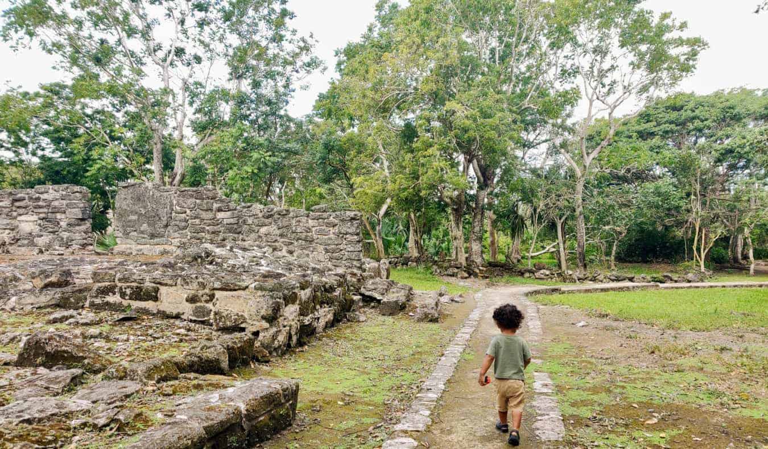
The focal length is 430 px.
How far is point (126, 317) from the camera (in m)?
5.006
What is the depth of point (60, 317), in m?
4.621
